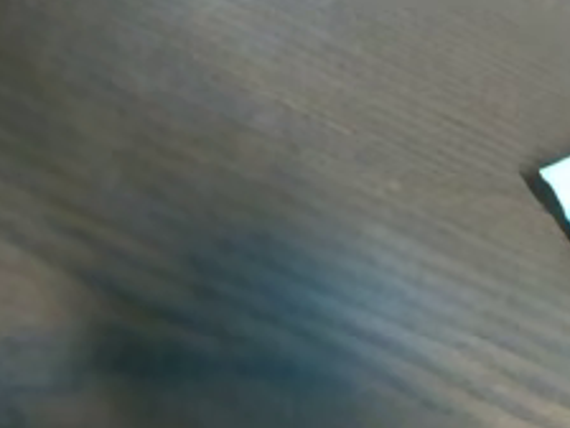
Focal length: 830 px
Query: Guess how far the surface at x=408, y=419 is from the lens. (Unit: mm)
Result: 214 mm, roughly.
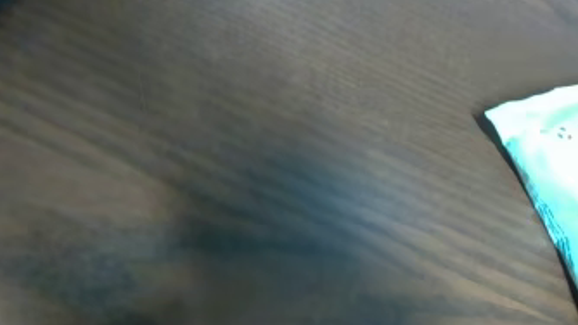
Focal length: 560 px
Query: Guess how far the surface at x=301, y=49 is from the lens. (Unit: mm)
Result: 246 mm, roughly.
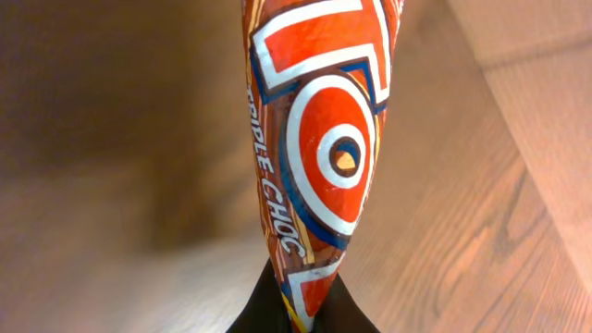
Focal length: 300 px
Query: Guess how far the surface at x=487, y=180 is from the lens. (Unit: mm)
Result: 288 mm, roughly.
